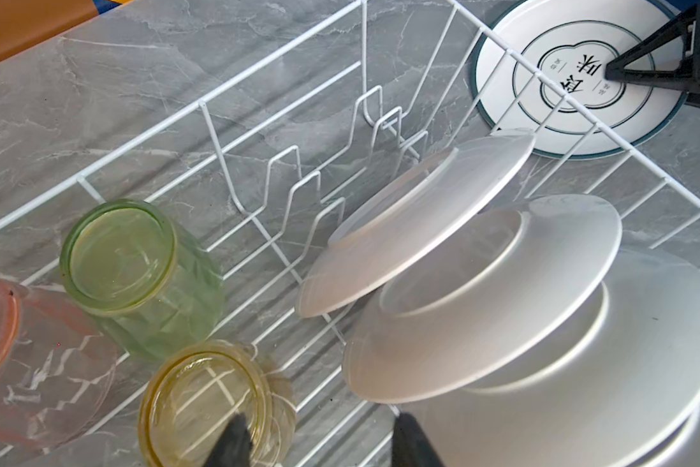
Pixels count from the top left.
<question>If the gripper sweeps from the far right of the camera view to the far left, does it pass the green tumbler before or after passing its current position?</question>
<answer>after</answer>
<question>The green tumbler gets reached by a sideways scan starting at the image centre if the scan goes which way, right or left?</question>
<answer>left</answer>
